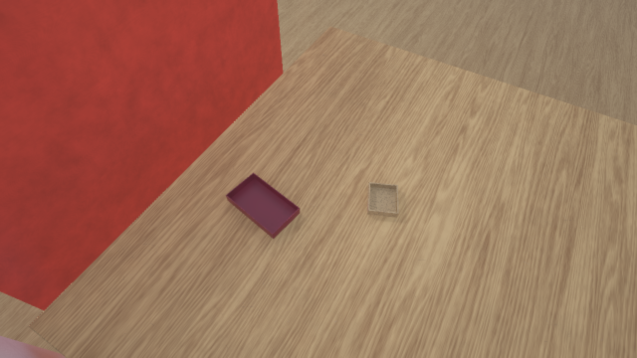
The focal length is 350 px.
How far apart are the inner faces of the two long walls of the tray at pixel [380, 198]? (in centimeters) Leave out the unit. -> 6.9
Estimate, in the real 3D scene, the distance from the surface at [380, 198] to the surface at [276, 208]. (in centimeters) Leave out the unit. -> 27.1
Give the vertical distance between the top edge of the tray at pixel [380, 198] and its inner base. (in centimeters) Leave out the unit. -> 1.6
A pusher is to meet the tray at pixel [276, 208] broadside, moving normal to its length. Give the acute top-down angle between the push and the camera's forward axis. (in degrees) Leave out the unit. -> 41
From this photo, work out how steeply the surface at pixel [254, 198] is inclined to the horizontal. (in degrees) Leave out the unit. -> 0
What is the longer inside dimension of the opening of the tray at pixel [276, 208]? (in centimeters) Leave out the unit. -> 16.3
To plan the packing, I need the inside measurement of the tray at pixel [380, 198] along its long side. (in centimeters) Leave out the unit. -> 8.1
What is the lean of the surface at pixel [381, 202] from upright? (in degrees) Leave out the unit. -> 90
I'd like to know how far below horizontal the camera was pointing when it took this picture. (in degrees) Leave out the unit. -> 54
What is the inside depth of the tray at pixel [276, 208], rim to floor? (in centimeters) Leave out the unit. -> 2.3
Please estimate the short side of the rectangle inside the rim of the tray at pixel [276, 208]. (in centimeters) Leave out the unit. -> 9.2
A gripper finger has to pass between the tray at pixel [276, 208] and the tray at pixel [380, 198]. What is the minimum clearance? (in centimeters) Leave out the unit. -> 16.9
